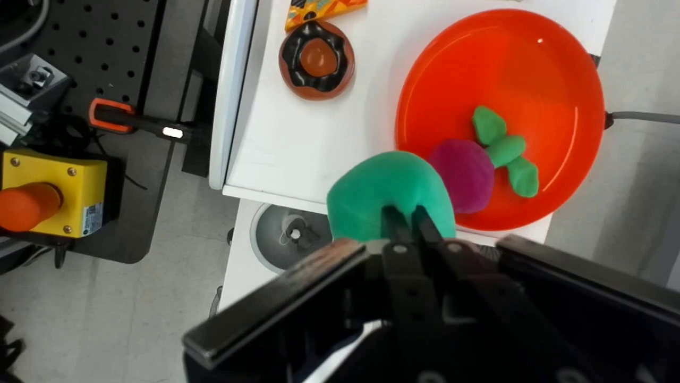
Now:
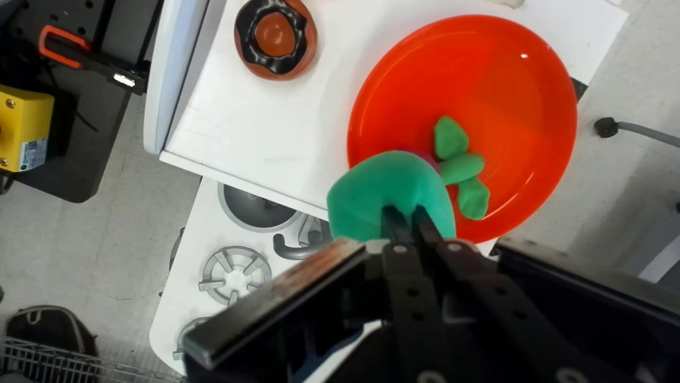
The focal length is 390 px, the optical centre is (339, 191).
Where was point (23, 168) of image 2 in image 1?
[85, 233]
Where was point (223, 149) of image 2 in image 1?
[280, 174]
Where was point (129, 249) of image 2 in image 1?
[160, 327]
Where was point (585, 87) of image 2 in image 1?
[598, 58]
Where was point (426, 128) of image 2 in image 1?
[465, 119]
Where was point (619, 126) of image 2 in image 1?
[614, 117]
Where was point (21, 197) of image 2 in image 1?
[47, 292]
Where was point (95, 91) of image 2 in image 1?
[141, 152]
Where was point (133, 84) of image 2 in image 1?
[180, 135]
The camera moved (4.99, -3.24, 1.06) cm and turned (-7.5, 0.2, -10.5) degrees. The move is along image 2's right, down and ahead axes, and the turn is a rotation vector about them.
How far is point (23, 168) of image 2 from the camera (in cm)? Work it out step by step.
In image 1: (85, 233)
Lens distortion: small
Corrected for the turn = (85, 233) rotated by (7.5, -0.2, 10.5) degrees = (84, 135)
Shift in x = 84 - 23 = 61 px
Pixels from centre = 84 - 339 = -255 px
Depth = (focal length * move right - pixels from centre * move ahead) / shift = (390 * 4.99 - (-255) * 1.06) / 61 = (1946.1 - (-270.3)) / 61 = 2216.4 / 61 = 36.3 cm
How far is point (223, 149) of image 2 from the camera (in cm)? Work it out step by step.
In image 1: (280, 174)
Lens distortion: small
Corrected for the turn = (280, 174) rotated by (7.5, -0.2, 10.5) degrees = (287, 112)
Shift in x = 287 - 223 = 64 px
Pixels from centre = 287 - 339 = -52 px
Depth = (focal length * move right - pixels from centre * move ahead) / shift = (390 * 4.99 - (-52) * 1.06) / 64 = (1946.1 - (-55.12)) / 64 = 2001.22 / 64 = 31.3 cm
